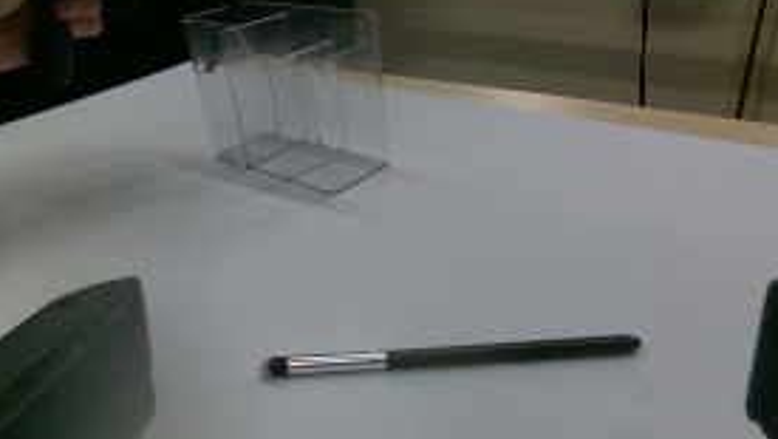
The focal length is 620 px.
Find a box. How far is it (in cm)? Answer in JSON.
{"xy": [289, 94], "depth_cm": 36.6}
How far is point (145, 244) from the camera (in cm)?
35.3
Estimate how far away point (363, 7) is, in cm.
176.5
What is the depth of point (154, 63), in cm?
106.9
